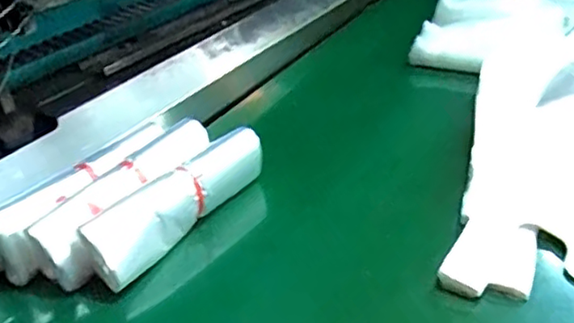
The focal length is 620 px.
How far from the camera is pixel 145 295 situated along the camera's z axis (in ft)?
1.791

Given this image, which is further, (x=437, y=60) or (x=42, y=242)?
(x=437, y=60)

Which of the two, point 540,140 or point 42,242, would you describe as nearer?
point 42,242

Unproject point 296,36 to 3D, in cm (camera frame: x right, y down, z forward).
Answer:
(1.3, -17.7, 87.1)

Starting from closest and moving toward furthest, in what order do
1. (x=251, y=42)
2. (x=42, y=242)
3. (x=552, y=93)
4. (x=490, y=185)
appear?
(x=42, y=242), (x=490, y=185), (x=552, y=93), (x=251, y=42)

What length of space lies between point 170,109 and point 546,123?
0.401 meters

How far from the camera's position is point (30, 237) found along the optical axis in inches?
20.22

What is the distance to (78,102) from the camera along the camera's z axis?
24.31 inches

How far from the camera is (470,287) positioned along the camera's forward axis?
49.1 cm

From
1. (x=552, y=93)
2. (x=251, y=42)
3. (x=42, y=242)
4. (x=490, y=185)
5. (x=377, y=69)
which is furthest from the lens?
(x=377, y=69)

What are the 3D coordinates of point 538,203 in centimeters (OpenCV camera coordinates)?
(23.1, 3.8, 56.7)

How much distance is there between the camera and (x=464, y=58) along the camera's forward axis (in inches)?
30.69

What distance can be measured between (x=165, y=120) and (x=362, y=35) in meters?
0.510

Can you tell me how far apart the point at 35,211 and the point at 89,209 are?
0.044 metres

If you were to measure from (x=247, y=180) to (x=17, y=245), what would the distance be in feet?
0.734

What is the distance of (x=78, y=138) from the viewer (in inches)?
23.40

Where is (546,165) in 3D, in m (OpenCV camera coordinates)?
(0.253, 0.004, 0.602)

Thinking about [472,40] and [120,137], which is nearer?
[120,137]

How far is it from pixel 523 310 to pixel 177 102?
0.416 m

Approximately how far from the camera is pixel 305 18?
0.886m

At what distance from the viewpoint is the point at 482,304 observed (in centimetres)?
48.7

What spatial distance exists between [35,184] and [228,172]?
0.575ft

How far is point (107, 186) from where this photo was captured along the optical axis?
0.560 m
